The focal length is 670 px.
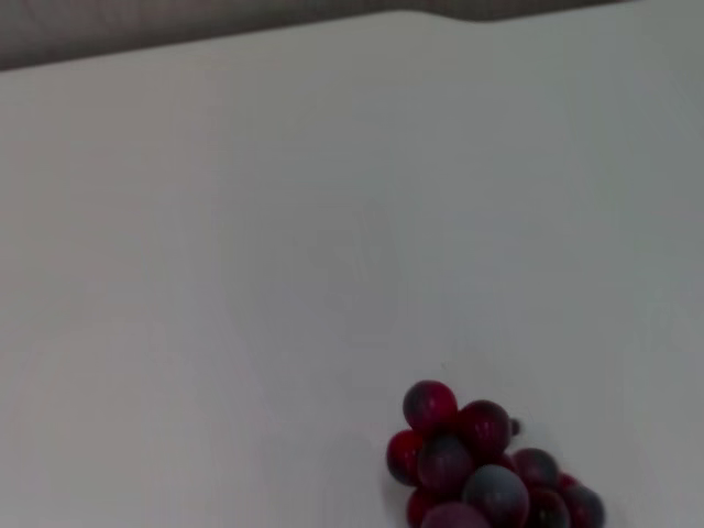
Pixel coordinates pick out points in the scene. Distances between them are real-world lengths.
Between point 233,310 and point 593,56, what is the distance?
275mm

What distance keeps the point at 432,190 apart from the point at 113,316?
179 mm

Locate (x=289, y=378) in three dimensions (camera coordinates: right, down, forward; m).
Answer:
(-0.025, 0.052, 0.312)

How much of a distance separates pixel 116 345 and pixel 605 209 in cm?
25.9

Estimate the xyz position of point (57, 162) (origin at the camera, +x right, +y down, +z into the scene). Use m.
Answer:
(-0.166, -0.061, 0.391)

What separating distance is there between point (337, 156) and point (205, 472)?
0.617 feet

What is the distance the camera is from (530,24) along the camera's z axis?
442mm

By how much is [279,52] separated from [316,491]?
280 millimetres

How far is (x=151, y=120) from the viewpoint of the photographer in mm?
406

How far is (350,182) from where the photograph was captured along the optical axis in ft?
1.23

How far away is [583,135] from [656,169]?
0.142ft

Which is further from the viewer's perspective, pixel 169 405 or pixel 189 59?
pixel 189 59

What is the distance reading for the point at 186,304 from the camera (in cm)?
33.5

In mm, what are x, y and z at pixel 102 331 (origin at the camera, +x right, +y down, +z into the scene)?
(-118, 32, 329)

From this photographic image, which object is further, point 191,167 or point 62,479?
point 191,167

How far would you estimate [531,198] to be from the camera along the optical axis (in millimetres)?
362

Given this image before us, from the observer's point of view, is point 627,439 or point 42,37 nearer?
point 627,439

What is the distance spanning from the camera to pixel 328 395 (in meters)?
0.31

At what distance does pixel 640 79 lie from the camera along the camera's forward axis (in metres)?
0.41

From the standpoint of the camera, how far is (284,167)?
38.2 centimetres

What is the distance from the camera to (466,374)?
31.0 centimetres
